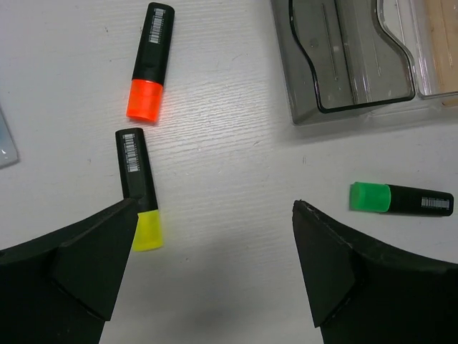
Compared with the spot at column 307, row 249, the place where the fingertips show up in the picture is higher.
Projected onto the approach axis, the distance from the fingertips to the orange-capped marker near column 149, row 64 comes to 14cm.
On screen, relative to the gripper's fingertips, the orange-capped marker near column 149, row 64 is higher.
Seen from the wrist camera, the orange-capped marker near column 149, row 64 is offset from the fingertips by 6cm left.
